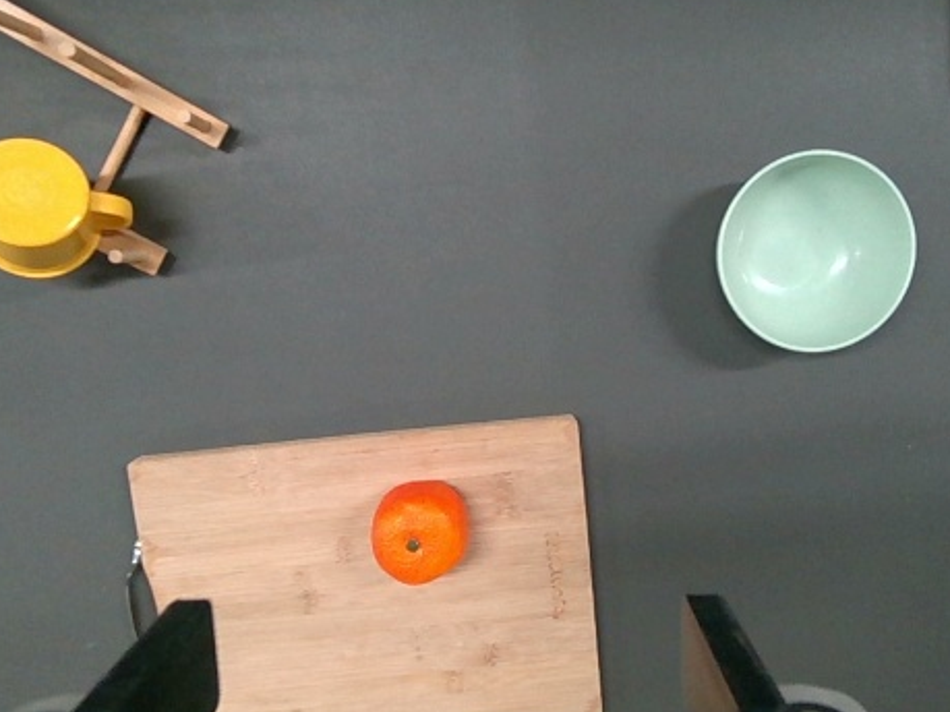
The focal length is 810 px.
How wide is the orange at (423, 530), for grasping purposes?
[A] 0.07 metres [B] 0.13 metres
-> [A]
